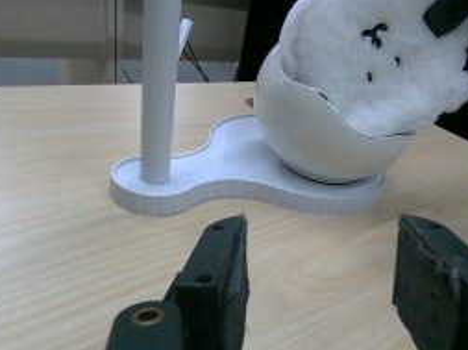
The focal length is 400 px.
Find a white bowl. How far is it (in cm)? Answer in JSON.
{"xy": [326, 152], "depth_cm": 29.4}
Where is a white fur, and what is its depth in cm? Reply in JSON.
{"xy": [422, 87], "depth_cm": 30.2}
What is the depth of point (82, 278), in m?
0.207
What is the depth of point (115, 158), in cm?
31.7
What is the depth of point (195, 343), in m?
0.074
